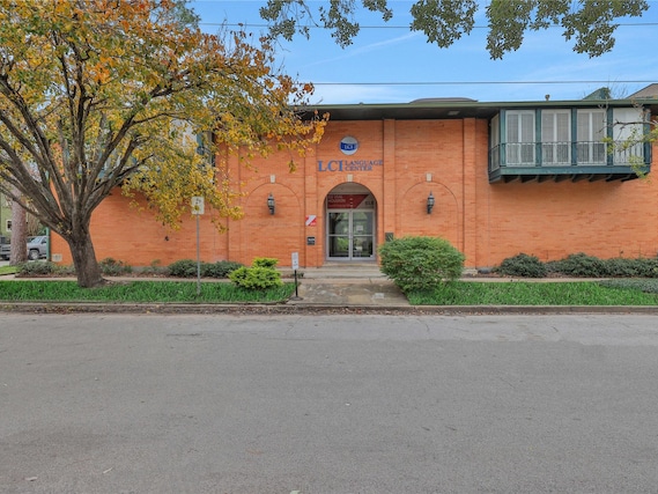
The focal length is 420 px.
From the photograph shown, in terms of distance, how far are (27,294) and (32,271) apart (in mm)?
5751

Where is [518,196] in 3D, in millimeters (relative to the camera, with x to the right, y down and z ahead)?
(7342, -1964, 15879)

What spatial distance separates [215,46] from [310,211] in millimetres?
8937

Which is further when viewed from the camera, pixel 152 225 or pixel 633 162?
pixel 152 225

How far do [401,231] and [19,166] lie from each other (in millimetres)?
12002

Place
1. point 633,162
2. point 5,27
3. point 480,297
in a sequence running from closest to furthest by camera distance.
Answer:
point 5,27
point 480,297
point 633,162

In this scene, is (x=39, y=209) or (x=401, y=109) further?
(x=401, y=109)

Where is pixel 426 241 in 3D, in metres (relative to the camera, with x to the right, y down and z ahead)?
(2.60, -0.15, 11.02)

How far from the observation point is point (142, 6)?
6.79 meters

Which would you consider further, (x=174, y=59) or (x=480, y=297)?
(x=480, y=297)

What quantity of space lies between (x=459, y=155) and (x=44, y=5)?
43.8 ft

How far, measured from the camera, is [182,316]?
30.6 feet

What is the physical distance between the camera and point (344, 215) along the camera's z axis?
17.9m

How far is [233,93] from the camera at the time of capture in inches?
322

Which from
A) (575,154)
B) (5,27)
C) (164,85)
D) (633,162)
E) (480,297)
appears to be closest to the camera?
(5,27)

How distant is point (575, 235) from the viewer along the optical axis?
15715 millimetres

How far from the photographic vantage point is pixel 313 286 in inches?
492

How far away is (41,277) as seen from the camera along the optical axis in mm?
15378

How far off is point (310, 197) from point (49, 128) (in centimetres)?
843

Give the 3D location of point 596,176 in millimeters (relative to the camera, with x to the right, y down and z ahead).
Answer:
(9870, -2602, 15069)

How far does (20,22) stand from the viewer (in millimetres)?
6465

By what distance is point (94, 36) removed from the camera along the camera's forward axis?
6273 mm

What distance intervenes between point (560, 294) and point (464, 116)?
8.05 meters
